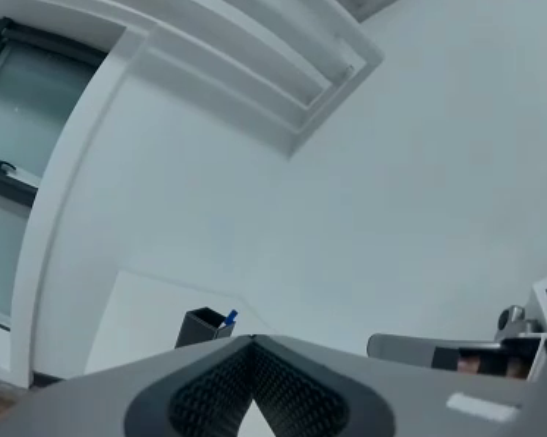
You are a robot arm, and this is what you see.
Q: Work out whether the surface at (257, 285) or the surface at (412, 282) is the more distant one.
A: The surface at (257, 285)
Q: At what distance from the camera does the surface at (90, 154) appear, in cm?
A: 75.5 centimeters
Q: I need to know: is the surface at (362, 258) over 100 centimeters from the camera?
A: Nope
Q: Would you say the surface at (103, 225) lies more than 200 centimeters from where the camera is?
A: Nope
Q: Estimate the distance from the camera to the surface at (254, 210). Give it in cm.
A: 116.9 centimeters
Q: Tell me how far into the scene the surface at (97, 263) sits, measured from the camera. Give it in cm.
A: 77.8 centimeters
